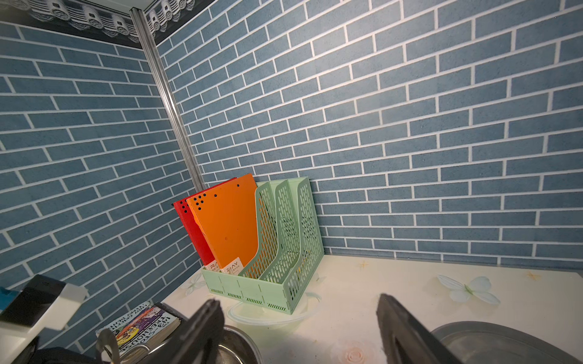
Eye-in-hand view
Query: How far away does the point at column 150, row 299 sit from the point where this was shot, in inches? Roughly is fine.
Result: 29 in
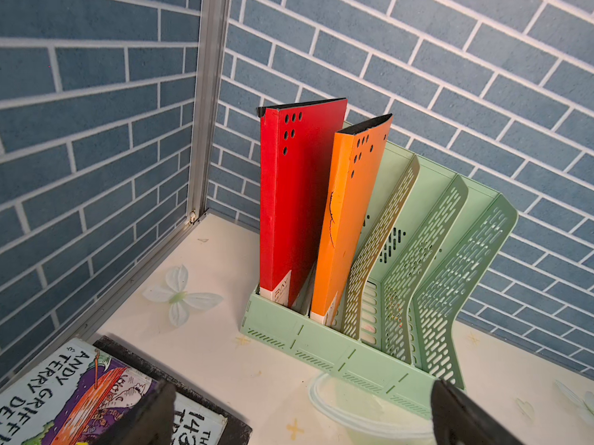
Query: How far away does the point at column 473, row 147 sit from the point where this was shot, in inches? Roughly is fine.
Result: 18 in
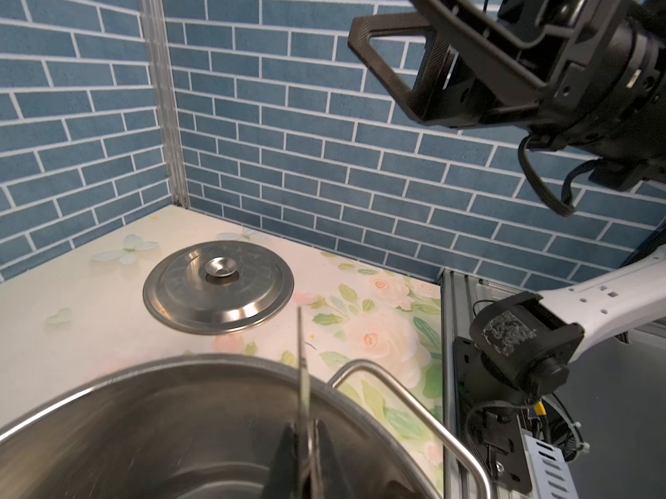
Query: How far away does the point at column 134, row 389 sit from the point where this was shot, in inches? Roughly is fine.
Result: 6 in
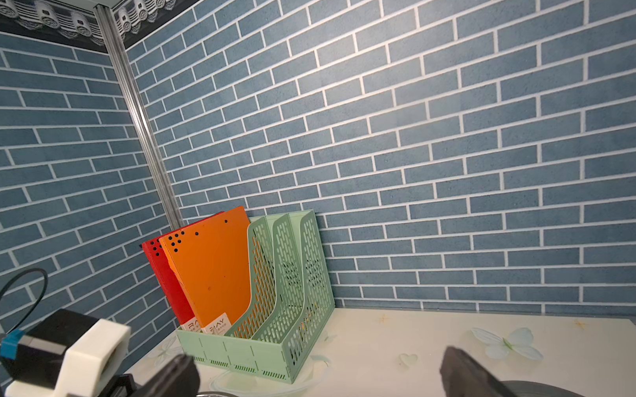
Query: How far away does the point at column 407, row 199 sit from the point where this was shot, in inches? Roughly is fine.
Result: 25 in
